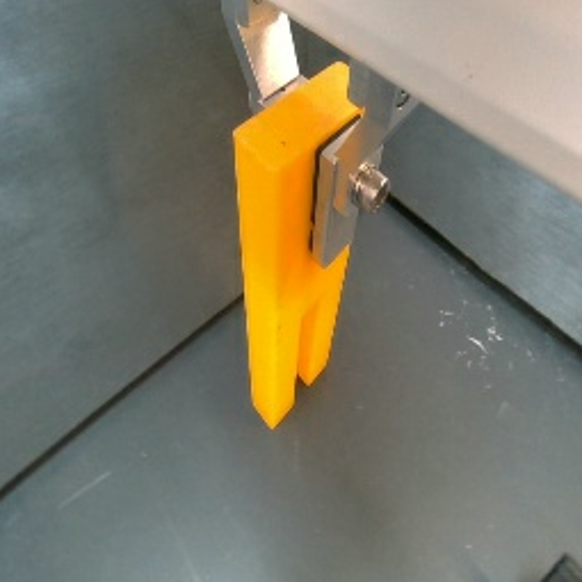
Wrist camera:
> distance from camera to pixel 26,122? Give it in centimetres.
19.7 centimetres.
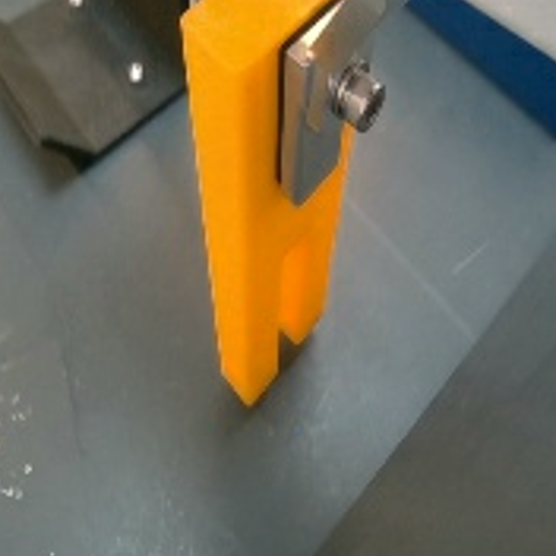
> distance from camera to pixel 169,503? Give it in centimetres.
22.6 centimetres.
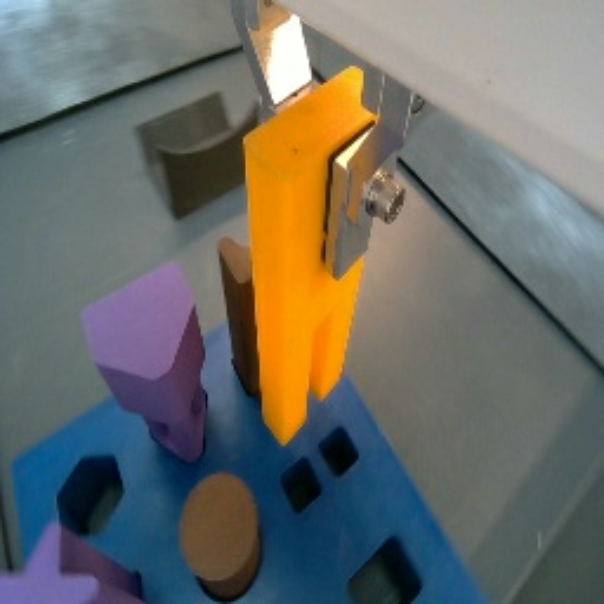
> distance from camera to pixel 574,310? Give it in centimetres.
37.5 centimetres.
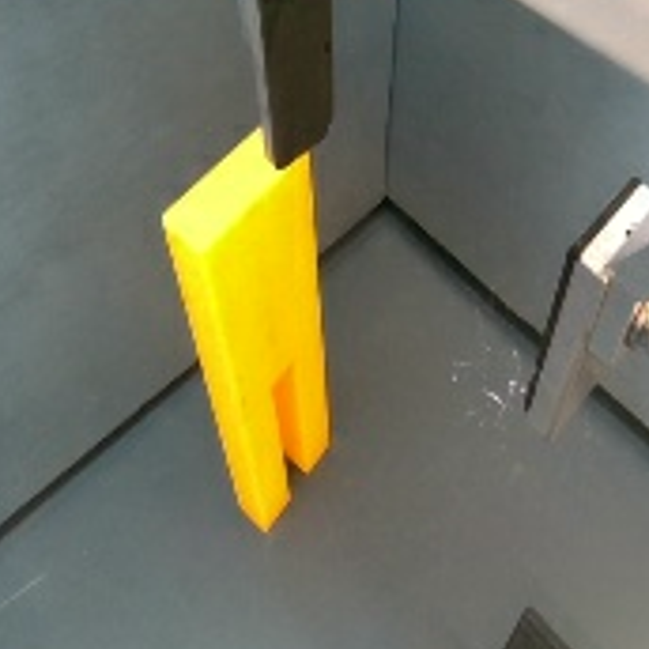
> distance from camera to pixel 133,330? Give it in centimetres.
33.6 centimetres.
